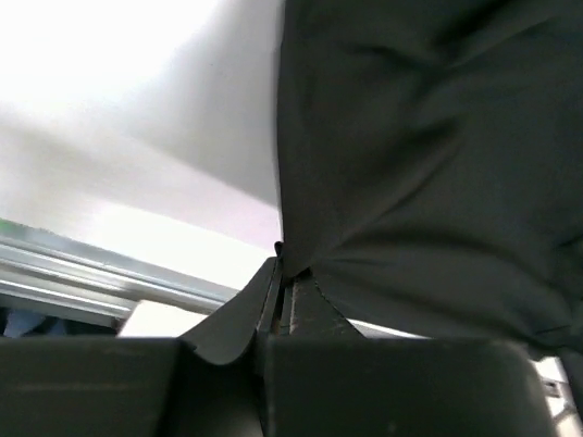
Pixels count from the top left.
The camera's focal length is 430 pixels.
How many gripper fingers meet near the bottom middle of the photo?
Two
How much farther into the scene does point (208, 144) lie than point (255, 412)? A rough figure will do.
20 cm.
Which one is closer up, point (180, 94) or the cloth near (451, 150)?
Point (180, 94).
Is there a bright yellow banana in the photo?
No
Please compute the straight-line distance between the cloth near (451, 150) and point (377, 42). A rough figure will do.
10 cm.
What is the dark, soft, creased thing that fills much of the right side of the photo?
A piece of dark fabric
